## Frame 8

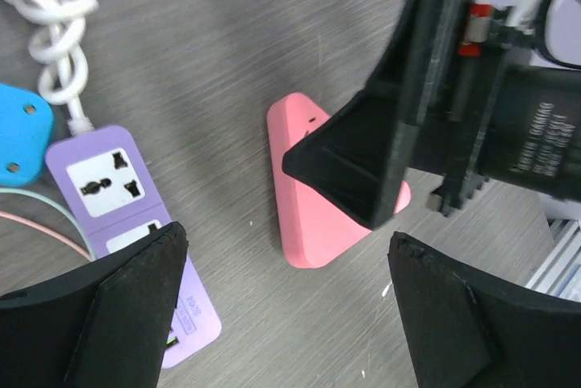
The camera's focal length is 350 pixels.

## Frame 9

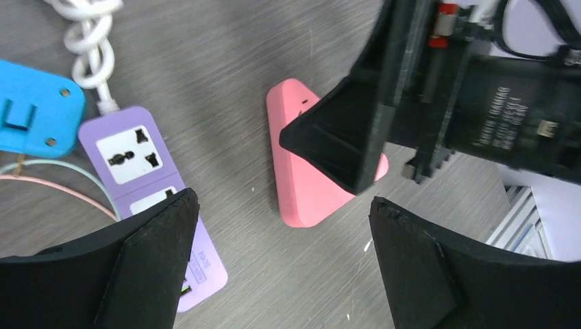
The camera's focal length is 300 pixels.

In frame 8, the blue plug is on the left.
